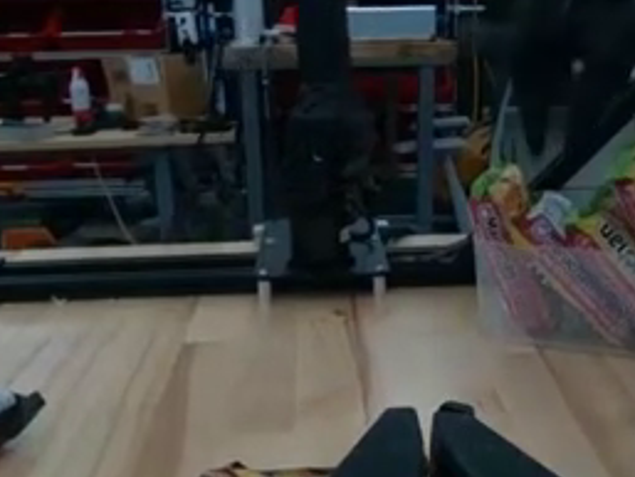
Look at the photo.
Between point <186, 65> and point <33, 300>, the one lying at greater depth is point <186, 65>.
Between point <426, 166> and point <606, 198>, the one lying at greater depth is point <426, 166>.
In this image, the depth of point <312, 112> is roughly 72 centimetres.
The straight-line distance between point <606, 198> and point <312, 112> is 26 centimetres.
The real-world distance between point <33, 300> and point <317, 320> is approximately 28 centimetres.
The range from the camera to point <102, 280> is 78 centimetres.
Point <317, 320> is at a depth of 69 centimetres.
